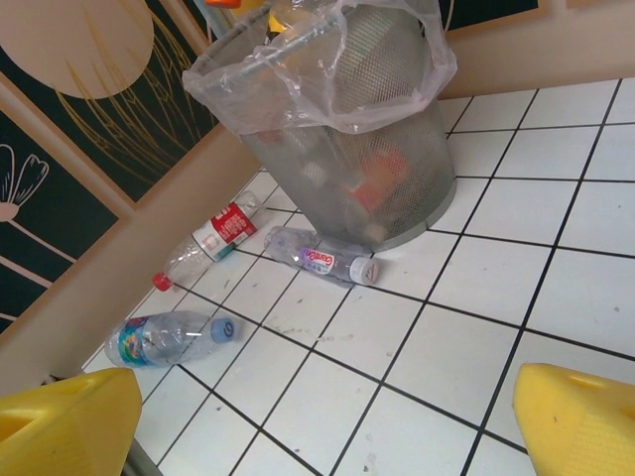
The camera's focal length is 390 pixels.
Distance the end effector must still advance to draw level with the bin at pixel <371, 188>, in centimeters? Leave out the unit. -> 35.3
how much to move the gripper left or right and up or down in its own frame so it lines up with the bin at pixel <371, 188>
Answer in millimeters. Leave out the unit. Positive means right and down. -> (58, 71)
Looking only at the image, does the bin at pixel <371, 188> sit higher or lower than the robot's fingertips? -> higher
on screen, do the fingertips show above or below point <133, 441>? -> above
